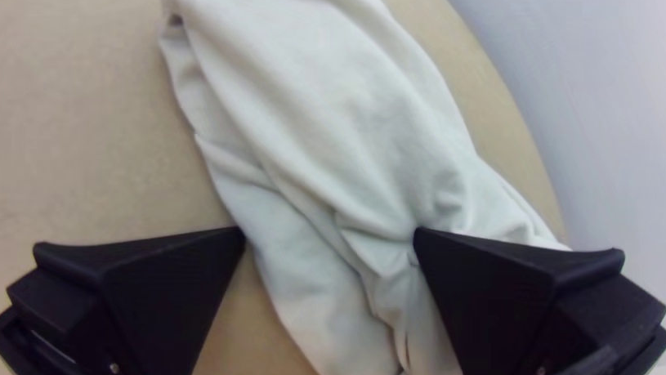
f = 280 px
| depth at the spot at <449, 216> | 10.0 cm. |
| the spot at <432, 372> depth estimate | 9.3 cm. |
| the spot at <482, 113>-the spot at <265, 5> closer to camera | The spot at <265, 5>. |
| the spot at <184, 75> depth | 9.4 cm. |
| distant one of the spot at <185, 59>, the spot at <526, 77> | The spot at <526, 77>. |
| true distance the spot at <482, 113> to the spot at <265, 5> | 20.8 cm. |
